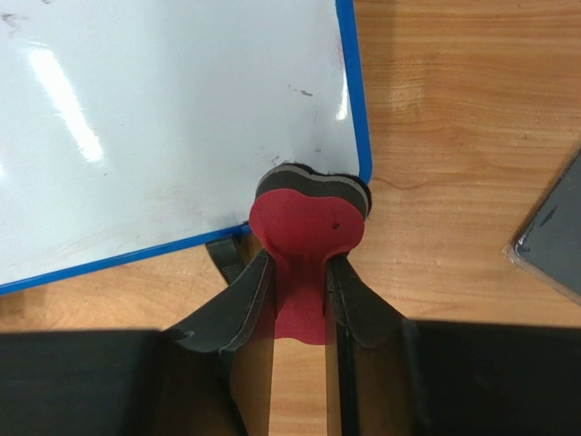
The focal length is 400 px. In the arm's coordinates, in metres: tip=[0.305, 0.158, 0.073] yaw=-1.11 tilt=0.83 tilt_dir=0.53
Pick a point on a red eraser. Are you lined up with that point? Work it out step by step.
Red eraser: pixel (308, 225)
Where the gripper would land, going straight down: (296, 259)
Offset right in the image ~ 0.006 m
Offset up in the image ~ 0.015 m
Image right, in the arm's axes = (cos(yaw), sin(yaw)) = (cos(-1.11), sin(-1.11)) = (0.445, -0.896)
Image up, in the arm's axes = (-sin(yaw), cos(yaw)) = (0.896, 0.445)
Move = offset right * image right + offset up * image up = 0.006 * (0.445, -0.896) + 0.015 * (0.896, 0.445) = (0.016, 0.001) m
New position = tip + move = (0.305, 0.158) + (0.016, 0.001) = (0.321, 0.159) m
Distance to move = sqrt(0.016**2 + 0.001**2) = 0.016 m
Lined up (within 0.02 m)? 0.016 < 0.02, so yes
